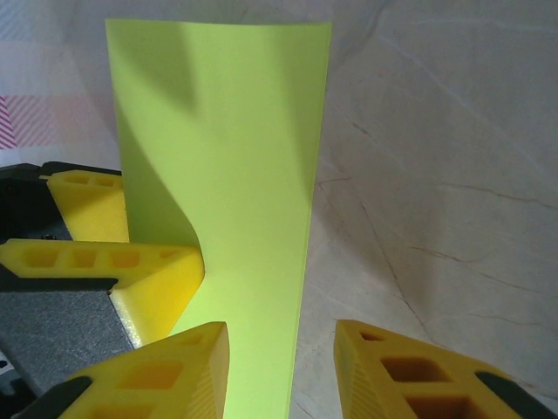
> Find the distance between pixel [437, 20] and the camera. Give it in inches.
It's about 2.7 in away.
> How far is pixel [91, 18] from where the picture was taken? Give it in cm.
I'd say 20.2 cm.
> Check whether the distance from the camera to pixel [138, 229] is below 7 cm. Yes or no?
no
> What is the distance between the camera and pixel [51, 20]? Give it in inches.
Pixel [51, 20] sits about 10.2 in away.
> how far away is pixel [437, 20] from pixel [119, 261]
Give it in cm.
roughly 11.1 cm
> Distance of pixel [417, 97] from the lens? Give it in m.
I'd say 0.076 m.
